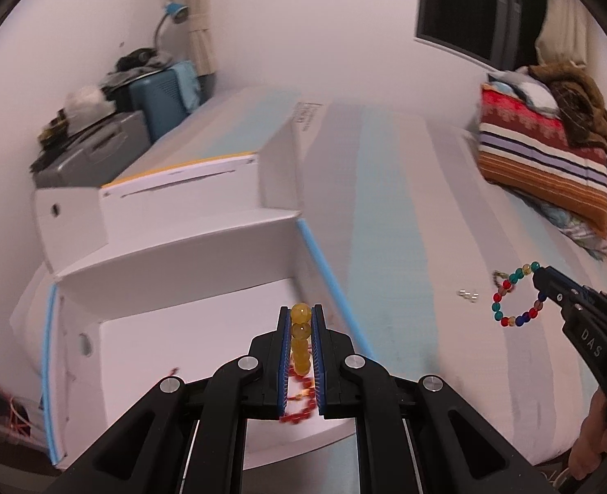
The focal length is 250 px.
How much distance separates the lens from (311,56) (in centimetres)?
92.9

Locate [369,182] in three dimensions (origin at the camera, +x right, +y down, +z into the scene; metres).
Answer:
(0.167, -0.161, 0.604)

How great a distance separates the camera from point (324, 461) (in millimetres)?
208

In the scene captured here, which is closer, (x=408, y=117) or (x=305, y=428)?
(x=305, y=428)

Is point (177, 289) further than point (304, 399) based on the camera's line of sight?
Yes

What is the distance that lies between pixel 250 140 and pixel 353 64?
67.0cm

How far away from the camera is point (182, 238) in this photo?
254mm

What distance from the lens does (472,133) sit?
0.961m

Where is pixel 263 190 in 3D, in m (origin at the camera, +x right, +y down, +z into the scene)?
(-0.079, -0.112, 0.483)

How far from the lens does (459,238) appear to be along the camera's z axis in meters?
0.483

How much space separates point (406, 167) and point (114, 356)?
82.4 centimetres

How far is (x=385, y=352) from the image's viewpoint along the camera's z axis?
30.2cm

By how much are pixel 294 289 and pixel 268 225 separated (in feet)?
0.392

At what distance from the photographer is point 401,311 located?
34.7 cm

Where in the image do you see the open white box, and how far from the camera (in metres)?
(179, 347), 0.286 metres

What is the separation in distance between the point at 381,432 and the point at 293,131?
295mm

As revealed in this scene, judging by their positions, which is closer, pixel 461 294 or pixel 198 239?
pixel 198 239

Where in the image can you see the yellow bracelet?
(301, 338)

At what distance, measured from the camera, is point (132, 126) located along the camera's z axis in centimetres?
67.5
